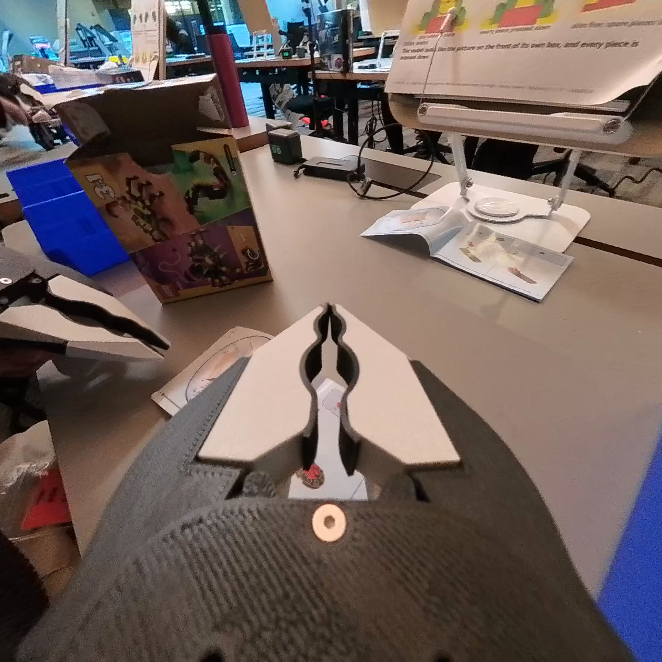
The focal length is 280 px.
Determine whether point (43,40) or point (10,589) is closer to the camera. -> point (10,589)
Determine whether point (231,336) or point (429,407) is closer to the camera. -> point (429,407)
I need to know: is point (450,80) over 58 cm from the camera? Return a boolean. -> false
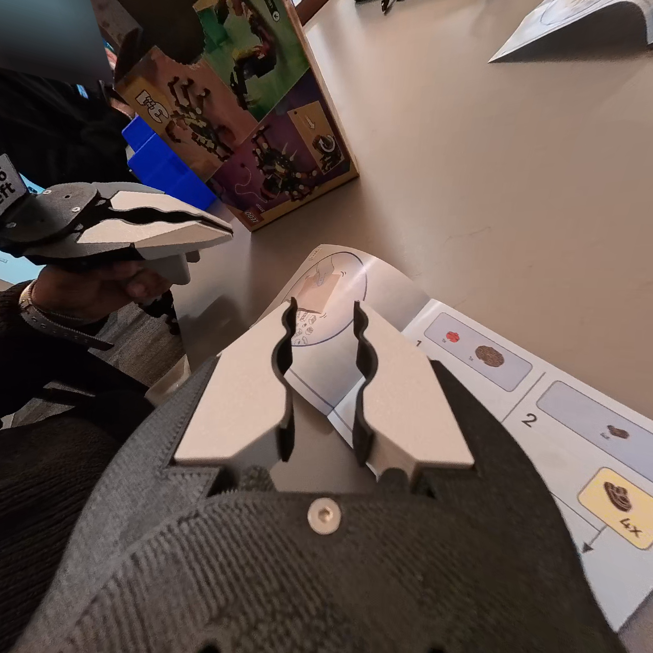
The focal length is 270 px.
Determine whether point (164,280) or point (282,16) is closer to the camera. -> point (282,16)
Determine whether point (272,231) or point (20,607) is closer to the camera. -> point (20,607)
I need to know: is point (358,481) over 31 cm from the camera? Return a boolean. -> false
